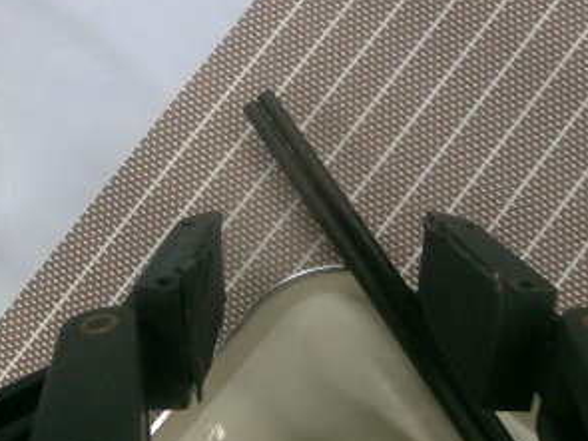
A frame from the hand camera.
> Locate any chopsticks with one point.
(329, 198)
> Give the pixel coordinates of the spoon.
no spoon in view
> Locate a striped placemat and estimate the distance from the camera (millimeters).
(541, 104), 132 mm
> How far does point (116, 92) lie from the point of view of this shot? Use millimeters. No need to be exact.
136
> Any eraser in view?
no
